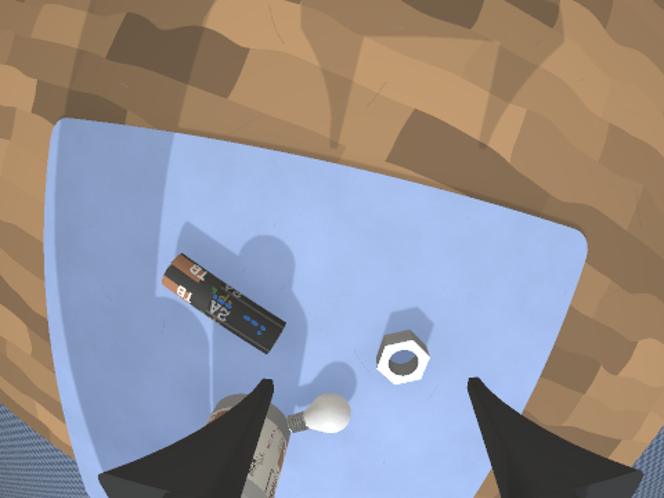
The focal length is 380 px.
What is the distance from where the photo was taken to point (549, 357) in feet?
0.67

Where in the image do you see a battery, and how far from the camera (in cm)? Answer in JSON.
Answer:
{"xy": [223, 303], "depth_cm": 18.9}

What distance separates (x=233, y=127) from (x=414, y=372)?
0.542ft

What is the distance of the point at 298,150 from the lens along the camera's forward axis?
0.623 feet

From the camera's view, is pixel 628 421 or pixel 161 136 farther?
pixel 628 421

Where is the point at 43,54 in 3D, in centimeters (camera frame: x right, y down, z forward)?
(-20.8, -13.6, 18.7)

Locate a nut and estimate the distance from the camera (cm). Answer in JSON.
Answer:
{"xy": [408, 367], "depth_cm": 20.3}

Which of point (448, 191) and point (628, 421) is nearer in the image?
point (448, 191)

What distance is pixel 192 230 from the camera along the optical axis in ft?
0.66

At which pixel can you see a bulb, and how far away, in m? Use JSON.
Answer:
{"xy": [323, 415], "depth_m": 0.196}

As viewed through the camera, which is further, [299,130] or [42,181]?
[42,181]

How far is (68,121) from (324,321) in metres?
0.21

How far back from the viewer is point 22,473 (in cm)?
123.4

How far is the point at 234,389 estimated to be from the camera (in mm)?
223

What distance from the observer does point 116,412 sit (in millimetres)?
242

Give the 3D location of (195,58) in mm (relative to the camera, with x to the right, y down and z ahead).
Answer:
(-78, -106, 183)

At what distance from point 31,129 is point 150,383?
0.660 feet

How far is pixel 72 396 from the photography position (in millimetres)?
245

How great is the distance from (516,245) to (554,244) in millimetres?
24

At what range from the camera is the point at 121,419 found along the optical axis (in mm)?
243
